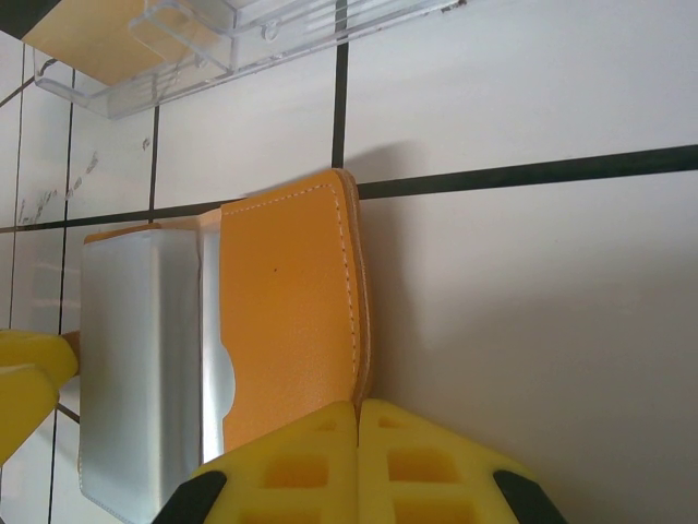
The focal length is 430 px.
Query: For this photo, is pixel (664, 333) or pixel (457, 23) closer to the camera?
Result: Pixel (664, 333), by the look of it.
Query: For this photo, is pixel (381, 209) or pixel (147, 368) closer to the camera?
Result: Pixel (381, 209), by the look of it.
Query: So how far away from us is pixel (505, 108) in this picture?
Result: Somewhere near 84 mm.
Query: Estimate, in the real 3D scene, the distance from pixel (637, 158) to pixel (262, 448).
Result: About 78 mm, straight-line.
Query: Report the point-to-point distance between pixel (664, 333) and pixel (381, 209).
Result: My estimate is 60 mm.
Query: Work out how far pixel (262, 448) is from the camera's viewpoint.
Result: Maybe 71 mm.
